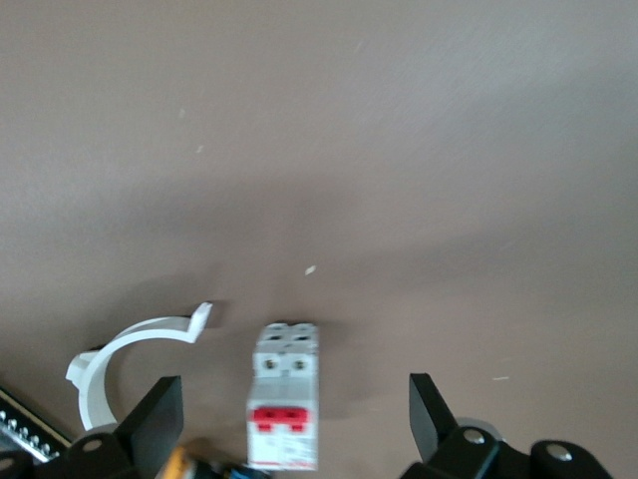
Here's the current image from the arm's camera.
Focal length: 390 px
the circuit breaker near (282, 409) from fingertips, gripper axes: left by 1 cm, down by 3 cm, forward by 4 cm
